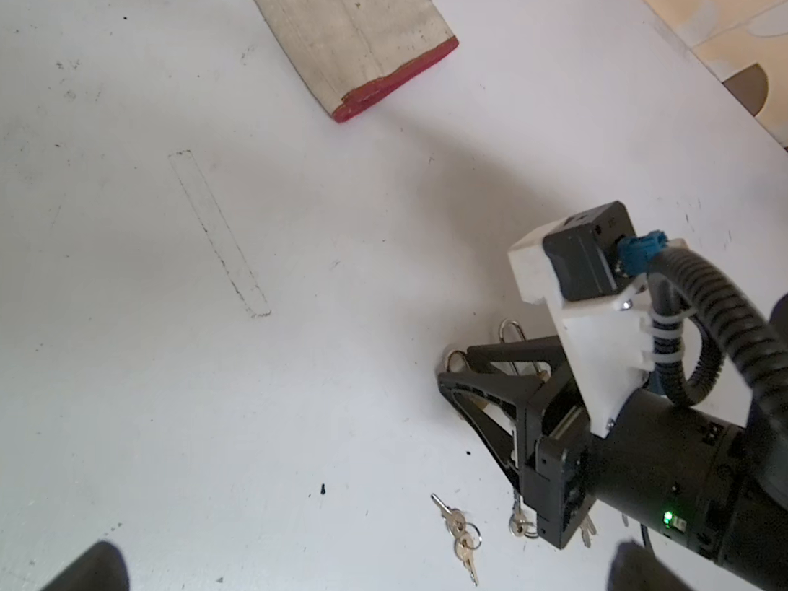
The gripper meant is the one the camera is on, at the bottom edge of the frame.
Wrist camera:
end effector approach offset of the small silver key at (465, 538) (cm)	14.8
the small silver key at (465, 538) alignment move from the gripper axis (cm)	6.3 right, 17.9 down
